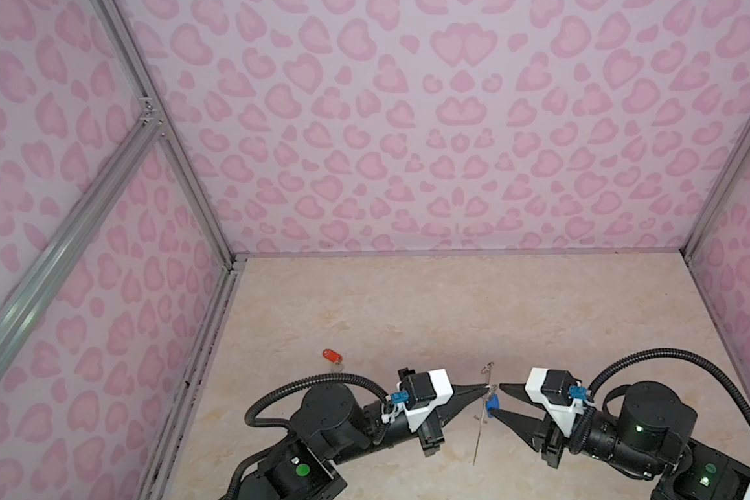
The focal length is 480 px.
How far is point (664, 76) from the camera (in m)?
0.925
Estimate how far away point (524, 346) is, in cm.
105.3
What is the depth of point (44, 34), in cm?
70.3
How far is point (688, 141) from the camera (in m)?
1.029
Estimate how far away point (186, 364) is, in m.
1.082
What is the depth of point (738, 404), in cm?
50.7
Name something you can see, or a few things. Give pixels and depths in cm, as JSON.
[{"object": "diagonal aluminium frame bar", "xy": [146, 128], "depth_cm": 90.0}]
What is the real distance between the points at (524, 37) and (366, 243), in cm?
60.0
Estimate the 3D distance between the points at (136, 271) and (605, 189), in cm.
100.4
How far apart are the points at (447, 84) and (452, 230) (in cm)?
37.1
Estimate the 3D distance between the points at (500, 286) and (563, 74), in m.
0.477
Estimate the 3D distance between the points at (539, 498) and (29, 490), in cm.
77.7
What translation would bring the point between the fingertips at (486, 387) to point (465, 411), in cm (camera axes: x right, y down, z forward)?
-2.5, 3.3, 1.1
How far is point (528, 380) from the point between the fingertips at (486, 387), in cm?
7.7
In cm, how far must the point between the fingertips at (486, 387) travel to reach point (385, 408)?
15.6
